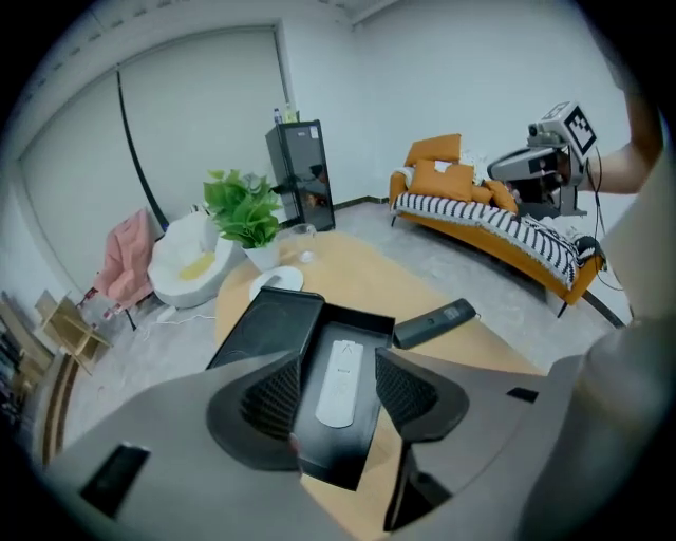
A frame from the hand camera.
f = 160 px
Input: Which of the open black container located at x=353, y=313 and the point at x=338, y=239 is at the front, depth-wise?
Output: Closer: the open black container located at x=353, y=313
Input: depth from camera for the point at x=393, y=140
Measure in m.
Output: Estimated at 1.615 m.
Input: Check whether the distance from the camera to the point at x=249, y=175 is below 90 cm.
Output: yes
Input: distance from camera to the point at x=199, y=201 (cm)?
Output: The point at x=199, y=201 sits about 133.9 cm away.
